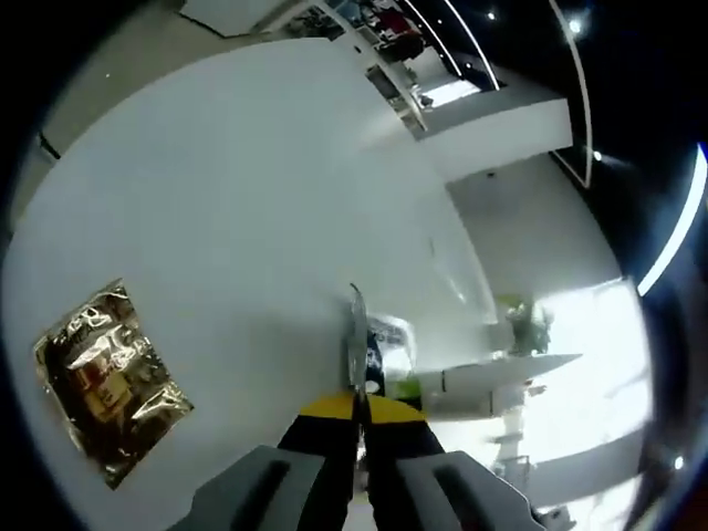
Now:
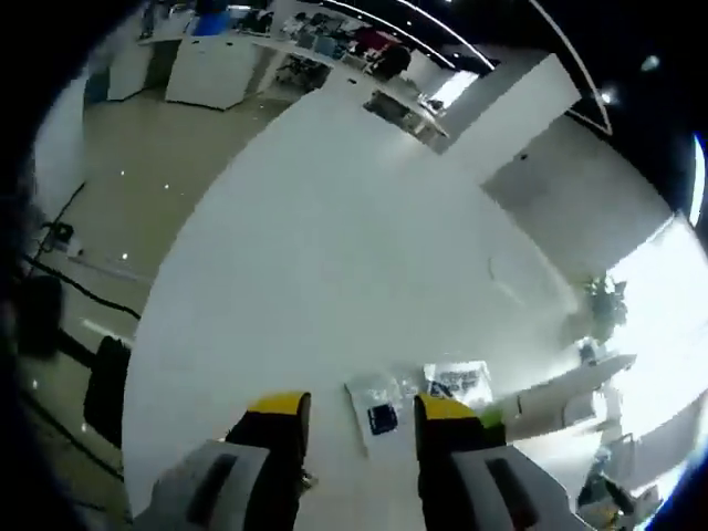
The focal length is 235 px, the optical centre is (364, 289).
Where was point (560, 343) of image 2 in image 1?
[478, 344]
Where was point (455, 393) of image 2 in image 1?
[380, 345]
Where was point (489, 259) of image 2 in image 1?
[432, 239]
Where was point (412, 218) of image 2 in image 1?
[372, 170]
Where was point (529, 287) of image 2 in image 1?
[462, 282]
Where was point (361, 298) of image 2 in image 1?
[302, 211]
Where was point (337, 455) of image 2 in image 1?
[236, 381]
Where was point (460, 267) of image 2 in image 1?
[405, 231]
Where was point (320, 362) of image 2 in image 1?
[240, 258]
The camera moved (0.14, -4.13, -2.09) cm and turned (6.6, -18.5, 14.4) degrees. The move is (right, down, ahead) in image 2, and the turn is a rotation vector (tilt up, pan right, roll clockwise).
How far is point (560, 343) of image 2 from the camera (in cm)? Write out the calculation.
In image 1: (478, 344)
Lens distortion: too large to triangulate
Depth ≈ 51.4 cm
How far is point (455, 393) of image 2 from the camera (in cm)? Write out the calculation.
In image 1: (380, 345)
Lens distortion: too large to triangulate
Depth ≈ 20.2 cm
